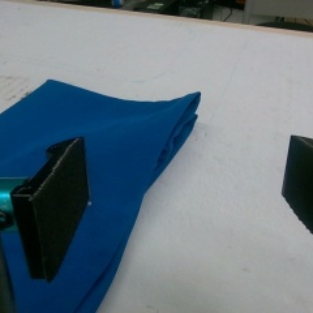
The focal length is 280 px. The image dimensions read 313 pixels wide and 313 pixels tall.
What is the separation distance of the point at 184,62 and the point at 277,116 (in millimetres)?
139

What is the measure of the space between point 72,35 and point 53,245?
1.330ft

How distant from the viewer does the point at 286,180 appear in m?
0.10

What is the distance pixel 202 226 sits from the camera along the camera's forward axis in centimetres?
17.6

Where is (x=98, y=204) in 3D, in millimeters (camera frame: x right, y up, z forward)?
(-37, -31, 184)

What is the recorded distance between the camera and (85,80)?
0.32 meters

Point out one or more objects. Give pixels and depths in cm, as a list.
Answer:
- blue cloth (119,142): 21.9 cm

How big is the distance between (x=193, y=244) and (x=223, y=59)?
25.3cm

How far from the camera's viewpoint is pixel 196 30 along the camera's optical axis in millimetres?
415

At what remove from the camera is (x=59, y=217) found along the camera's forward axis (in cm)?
8.2

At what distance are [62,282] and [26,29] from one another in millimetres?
426

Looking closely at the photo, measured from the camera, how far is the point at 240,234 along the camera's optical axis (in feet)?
0.56

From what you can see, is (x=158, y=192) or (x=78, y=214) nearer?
(x=78, y=214)

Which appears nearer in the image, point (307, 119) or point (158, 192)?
point (158, 192)

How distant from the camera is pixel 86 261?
15.8cm

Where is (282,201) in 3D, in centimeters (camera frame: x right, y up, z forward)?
(8.4, -3.0, 18.8)

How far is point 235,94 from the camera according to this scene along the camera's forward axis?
0.29 m

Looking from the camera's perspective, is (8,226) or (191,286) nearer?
(8,226)
